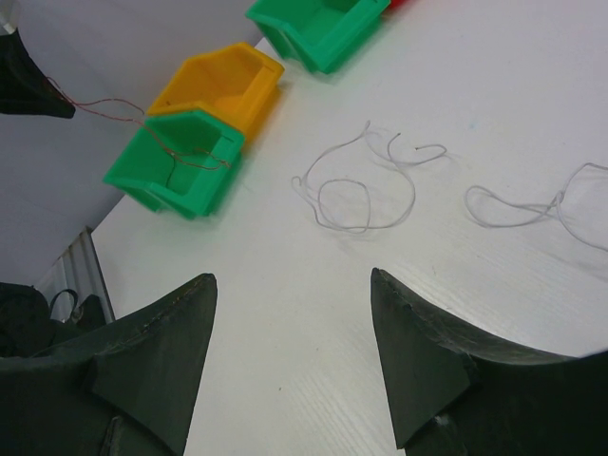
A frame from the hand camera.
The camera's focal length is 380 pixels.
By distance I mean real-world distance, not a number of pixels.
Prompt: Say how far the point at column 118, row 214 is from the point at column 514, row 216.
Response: Approximately 59.4 cm.

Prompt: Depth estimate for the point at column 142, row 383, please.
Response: Approximately 8.2 cm.

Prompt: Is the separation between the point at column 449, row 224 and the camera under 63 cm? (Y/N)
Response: Y.

